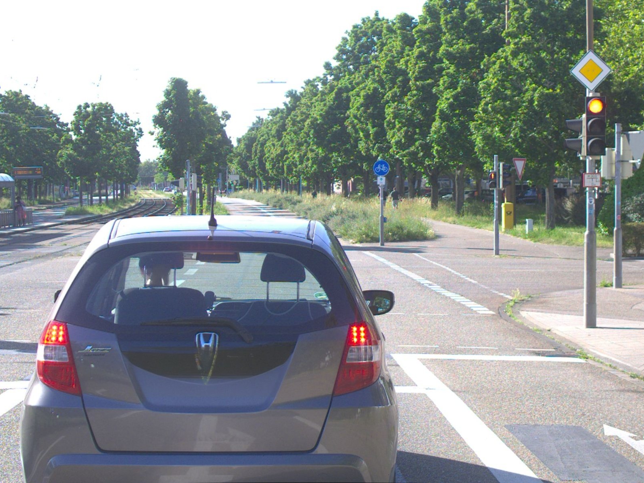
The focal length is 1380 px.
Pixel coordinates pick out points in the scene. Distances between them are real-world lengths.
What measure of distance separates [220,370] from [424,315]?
15708 millimetres

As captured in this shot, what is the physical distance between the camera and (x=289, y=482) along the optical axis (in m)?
5.70

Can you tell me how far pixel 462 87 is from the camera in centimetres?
6726

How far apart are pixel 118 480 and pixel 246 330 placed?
1.85 m

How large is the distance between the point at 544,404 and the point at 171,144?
56.8 metres

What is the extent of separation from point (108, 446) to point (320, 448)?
34.5 inches

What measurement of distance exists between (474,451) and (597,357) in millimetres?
7102

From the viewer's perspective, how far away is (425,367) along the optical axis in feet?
46.9

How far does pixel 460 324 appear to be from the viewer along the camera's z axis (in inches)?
787

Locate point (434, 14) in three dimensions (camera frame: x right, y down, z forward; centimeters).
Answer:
(647, -1295, 7918)

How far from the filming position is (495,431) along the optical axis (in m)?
10.1

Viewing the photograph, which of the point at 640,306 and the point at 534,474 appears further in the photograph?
the point at 640,306

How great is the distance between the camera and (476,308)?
912 inches

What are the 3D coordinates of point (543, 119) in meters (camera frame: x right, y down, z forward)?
(8.41, -4.60, 52.45)

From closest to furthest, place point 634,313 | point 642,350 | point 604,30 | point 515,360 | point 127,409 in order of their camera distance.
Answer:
point 127,409
point 515,360
point 642,350
point 634,313
point 604,30

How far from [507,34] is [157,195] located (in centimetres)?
2480

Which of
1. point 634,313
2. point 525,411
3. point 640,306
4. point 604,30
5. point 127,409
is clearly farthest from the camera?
point 604,30

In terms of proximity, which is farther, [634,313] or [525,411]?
[634,313]

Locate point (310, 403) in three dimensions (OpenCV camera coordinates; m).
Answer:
(-0.05, 0.67, 5.74)

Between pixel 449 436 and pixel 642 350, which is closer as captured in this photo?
pixel 449 436

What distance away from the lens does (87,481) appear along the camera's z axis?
5667 mm

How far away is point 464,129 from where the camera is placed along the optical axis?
6585 cm

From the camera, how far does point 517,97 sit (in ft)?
171
